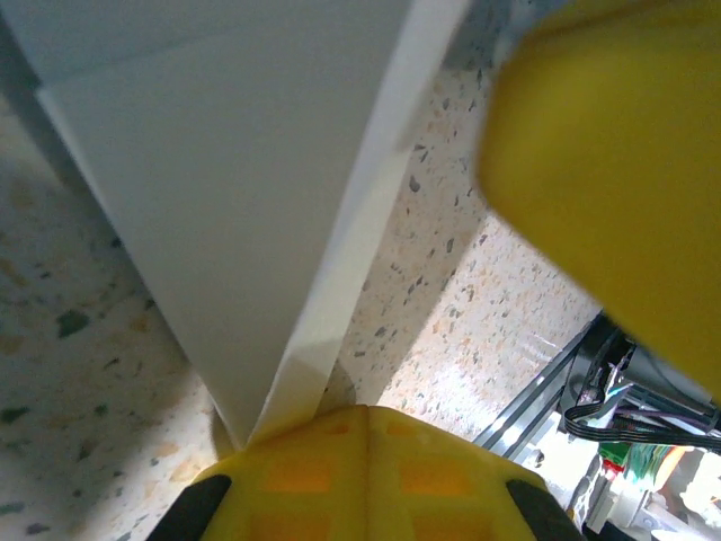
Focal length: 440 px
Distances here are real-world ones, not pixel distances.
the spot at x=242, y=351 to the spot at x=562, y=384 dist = 240 millimeters
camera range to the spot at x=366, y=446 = 73 millimeters
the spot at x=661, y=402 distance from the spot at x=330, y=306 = 350 millimeters
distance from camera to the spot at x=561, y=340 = 212 millimeters
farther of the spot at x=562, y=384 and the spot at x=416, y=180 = the spot at x=562, y=384
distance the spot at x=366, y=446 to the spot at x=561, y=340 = 170 millimeters
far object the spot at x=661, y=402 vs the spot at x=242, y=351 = the spot at x=661, y=402
